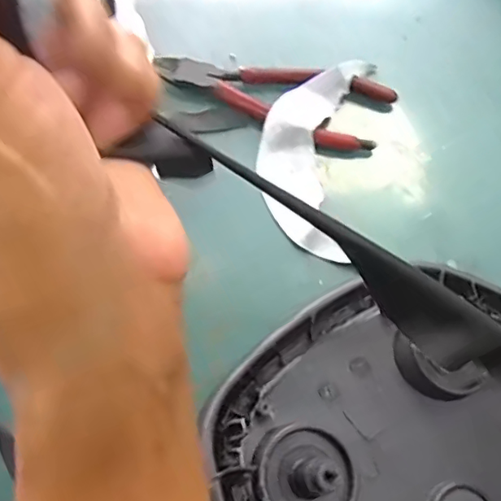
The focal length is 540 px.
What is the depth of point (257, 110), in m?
0.34
